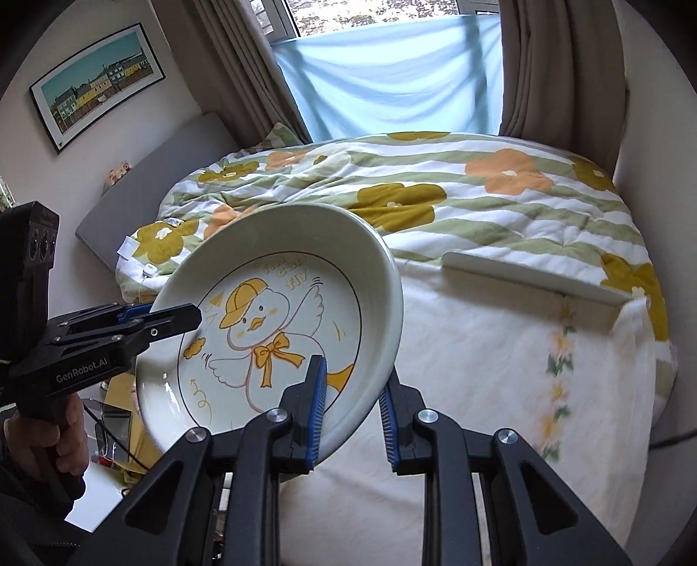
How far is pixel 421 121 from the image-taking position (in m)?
1.035

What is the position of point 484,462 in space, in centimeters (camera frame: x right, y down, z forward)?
(4.1, 5.1, 6.3)

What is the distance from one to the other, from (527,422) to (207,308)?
10.79 inches

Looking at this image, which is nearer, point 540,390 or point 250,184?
point 540,390

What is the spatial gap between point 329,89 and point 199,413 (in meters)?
1.412

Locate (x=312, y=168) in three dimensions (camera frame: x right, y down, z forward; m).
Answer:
(-0.130, -0.459, 0.869)

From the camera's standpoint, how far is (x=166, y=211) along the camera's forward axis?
877mm

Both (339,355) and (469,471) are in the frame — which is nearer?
(469,471)

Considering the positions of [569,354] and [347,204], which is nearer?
[569,354]

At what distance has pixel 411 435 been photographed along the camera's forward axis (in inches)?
2.89

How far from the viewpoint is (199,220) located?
0.812m

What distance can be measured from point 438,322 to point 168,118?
1523 mm

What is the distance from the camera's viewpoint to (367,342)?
4.96 inches

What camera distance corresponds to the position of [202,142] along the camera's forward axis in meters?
1.063

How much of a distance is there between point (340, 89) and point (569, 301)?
4.334ft

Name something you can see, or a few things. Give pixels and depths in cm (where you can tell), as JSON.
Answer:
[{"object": "quilt", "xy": [435, 191], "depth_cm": 63.2}, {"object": "window", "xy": [384, 13]}, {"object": "cream cloth", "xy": [500, 370], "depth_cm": 20.8}]

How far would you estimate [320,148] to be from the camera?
963 mm

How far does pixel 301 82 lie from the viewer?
101.4 centimetres
